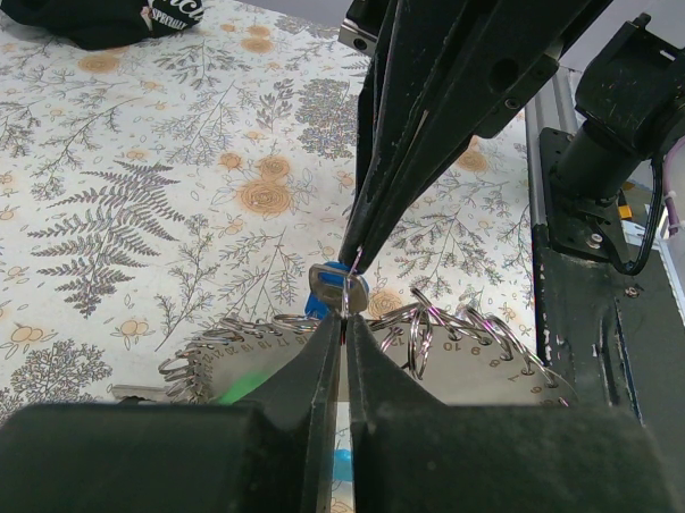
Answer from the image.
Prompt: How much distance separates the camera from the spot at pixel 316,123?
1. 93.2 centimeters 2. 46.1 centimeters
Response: 2

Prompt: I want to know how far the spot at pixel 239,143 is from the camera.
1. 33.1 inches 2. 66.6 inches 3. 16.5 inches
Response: 3

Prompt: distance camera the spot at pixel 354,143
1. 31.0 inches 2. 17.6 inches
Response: 2

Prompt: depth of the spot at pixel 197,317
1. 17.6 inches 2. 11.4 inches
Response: 2

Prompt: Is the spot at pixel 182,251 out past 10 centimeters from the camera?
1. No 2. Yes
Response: 2

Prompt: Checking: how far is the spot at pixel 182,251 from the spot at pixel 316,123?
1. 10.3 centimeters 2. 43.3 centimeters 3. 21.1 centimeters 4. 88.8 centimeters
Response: 3

